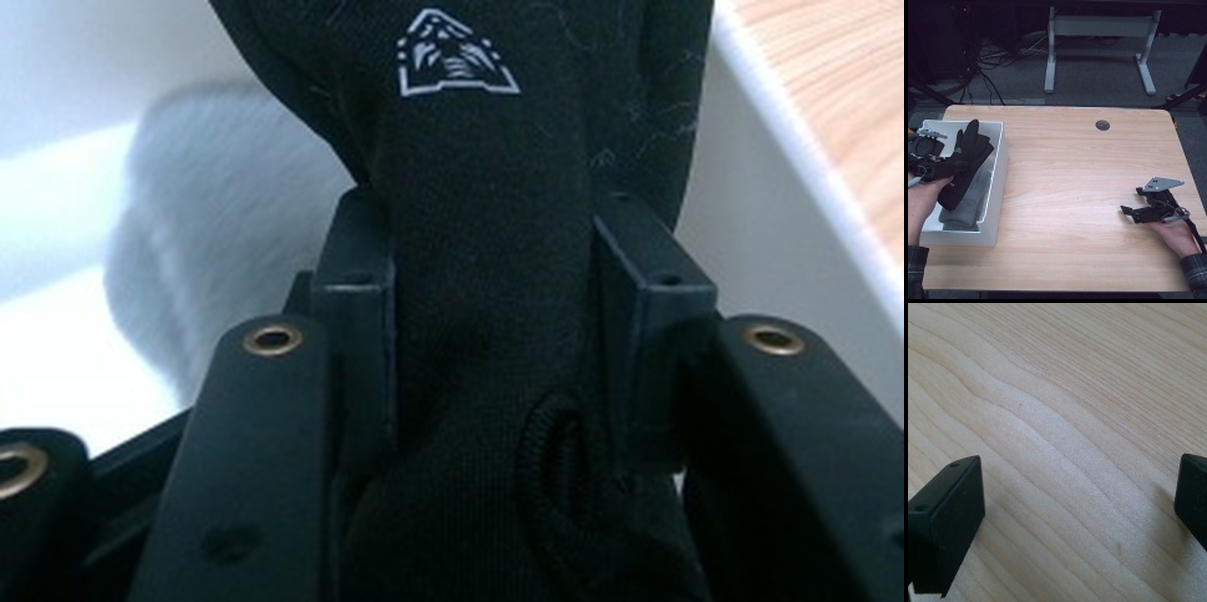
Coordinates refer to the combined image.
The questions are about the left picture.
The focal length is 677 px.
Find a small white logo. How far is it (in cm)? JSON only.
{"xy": [454, 50], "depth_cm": 9.7}
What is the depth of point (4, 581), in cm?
4.8
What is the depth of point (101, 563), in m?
0.061
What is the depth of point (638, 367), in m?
0.085
